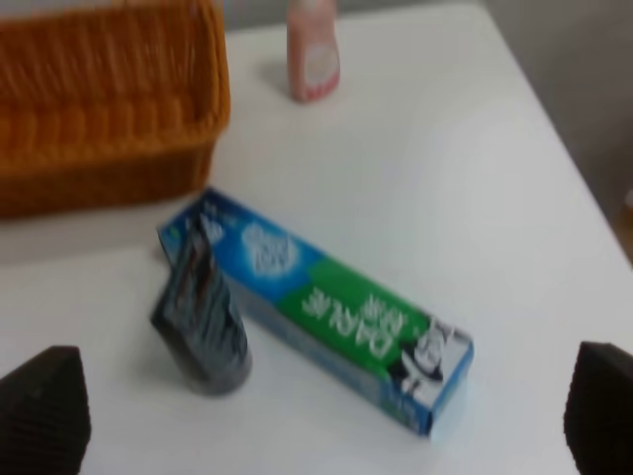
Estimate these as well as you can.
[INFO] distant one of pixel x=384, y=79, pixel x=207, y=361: pixel x=384, y=79
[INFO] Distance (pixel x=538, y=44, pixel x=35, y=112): 60 cm
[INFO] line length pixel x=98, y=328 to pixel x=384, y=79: 36 cm
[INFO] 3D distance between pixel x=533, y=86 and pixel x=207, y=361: 65 cm
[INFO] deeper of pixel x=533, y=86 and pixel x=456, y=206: pixel x=533, y=86
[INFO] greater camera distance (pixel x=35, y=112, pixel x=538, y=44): pixel x=538, y=44
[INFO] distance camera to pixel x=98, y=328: 46 cm
